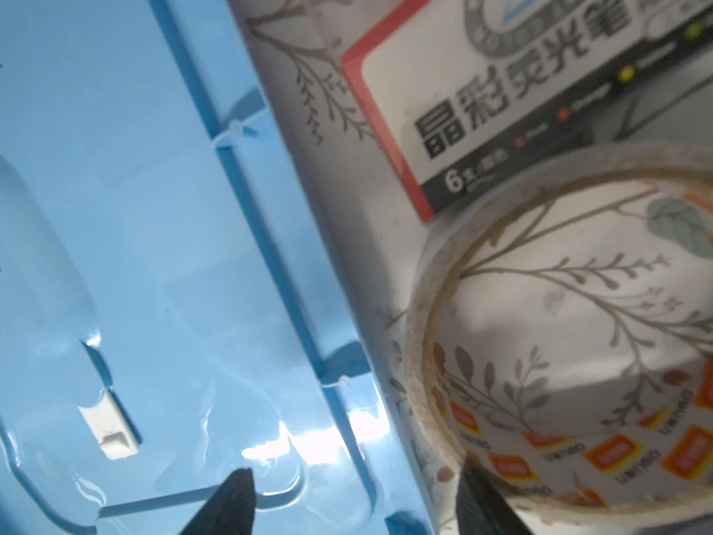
Would the blue lid @ (98, 262) be on the left or right hand side of a person facing the camera head-on? right
In the camera image, which side of the blue lid @ (98, 262), right or left, is the one nearer the gripper? right
